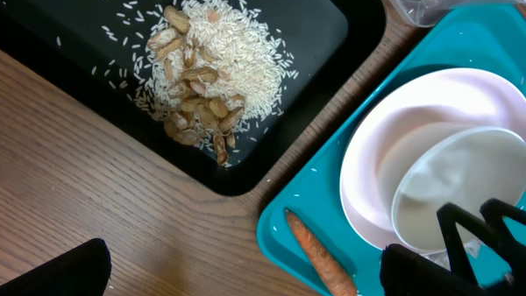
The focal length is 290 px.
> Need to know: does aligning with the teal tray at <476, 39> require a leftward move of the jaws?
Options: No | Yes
No
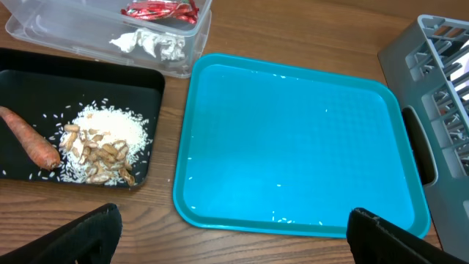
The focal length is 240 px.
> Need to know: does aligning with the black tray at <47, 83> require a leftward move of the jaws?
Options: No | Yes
Yes
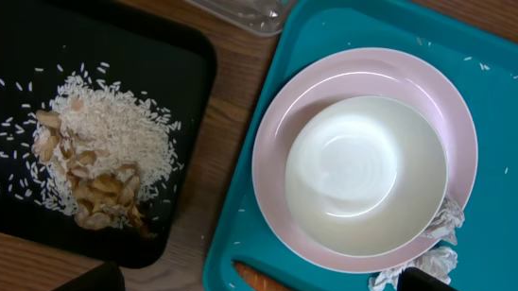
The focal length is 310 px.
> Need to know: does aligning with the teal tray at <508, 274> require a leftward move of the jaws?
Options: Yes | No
No
